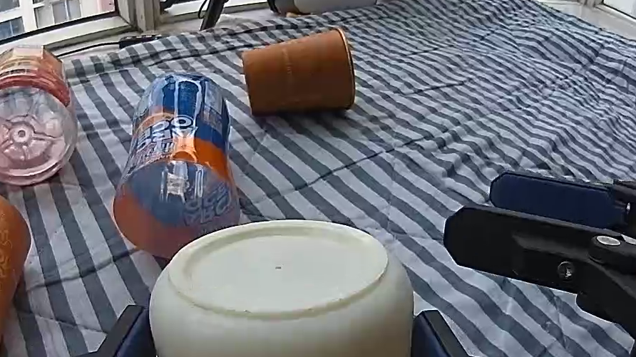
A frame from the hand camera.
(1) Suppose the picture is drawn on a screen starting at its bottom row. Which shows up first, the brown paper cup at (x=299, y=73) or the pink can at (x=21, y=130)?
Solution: The pink can
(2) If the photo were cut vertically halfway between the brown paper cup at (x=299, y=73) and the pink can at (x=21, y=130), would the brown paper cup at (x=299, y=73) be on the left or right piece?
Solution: Right
